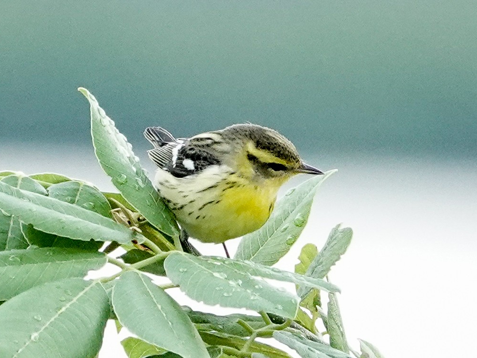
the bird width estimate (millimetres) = 51
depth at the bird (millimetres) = 437
